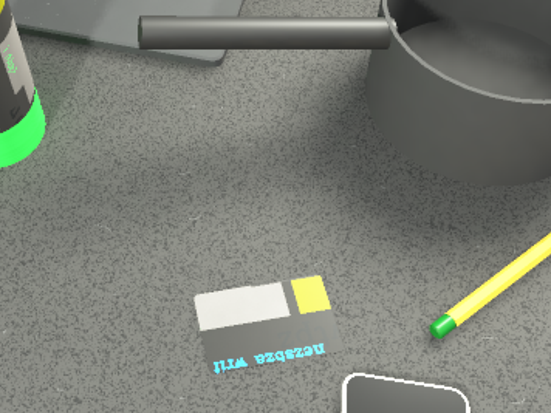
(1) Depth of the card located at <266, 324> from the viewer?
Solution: ~49.7 cm
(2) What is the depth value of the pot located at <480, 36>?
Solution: ~63.6 cm
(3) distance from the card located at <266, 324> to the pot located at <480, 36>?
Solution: ~30.6 cm
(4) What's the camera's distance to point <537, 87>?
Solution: ~61.0 cm
